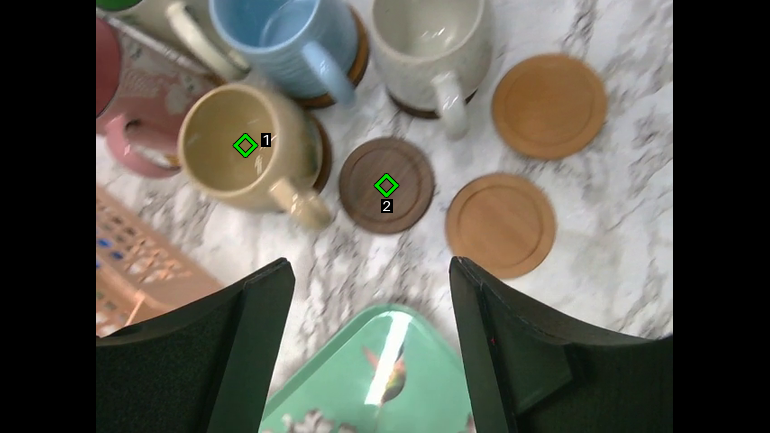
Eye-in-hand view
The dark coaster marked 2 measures 9 centimetres across.
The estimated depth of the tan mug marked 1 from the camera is 32 centimetres.
